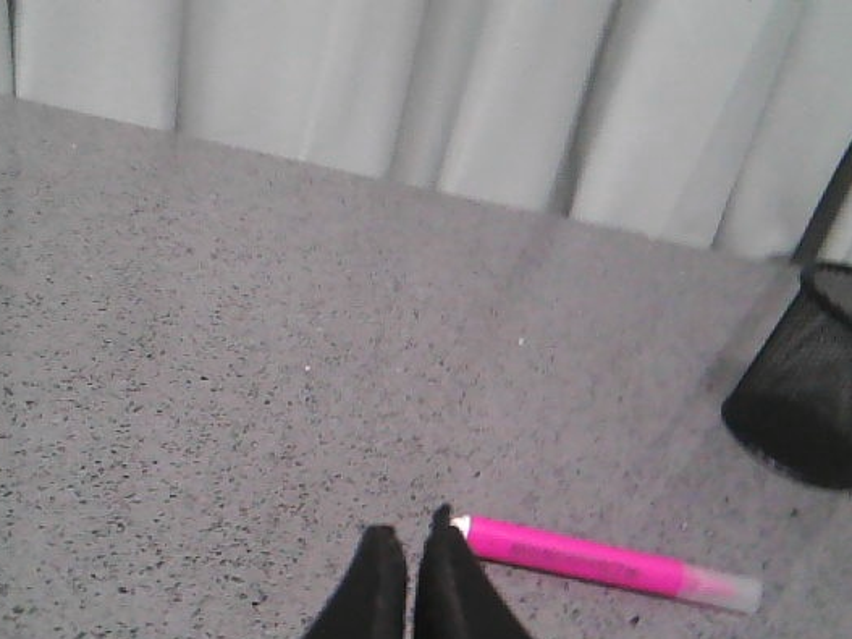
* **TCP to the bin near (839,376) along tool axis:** 11 inches
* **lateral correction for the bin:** Right by 8 inches
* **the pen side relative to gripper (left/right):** Right
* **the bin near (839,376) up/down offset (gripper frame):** Down by 3 inches
